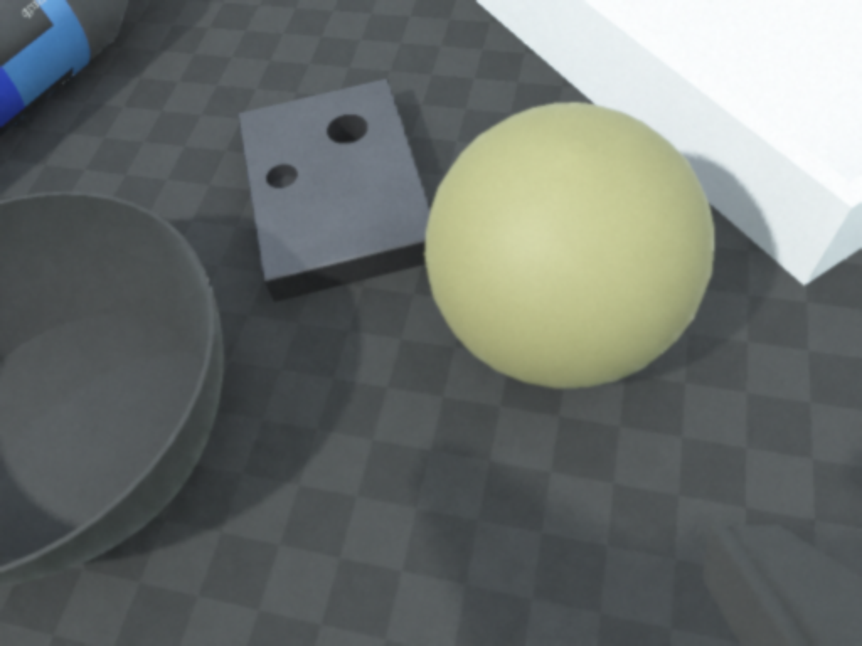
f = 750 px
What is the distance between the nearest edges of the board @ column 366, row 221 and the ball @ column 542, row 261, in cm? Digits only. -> 1.2
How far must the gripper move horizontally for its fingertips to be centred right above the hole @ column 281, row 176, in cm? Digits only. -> 13.9
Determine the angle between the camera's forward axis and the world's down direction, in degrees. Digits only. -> 32
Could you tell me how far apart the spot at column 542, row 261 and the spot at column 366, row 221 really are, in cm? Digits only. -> 8.2
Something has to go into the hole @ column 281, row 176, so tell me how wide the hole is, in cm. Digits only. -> 1.0
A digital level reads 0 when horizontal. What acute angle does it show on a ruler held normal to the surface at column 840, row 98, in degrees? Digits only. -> 90
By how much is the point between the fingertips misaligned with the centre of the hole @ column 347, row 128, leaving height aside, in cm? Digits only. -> 15.3
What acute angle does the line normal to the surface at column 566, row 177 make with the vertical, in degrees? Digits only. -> 10
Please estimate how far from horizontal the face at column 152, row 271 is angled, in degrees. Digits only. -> 68
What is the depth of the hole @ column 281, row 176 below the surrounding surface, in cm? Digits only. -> 0.5
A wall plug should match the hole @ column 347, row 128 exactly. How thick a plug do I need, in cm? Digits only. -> 1.3
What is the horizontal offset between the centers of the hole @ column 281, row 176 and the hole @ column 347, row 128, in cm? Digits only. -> 2.7
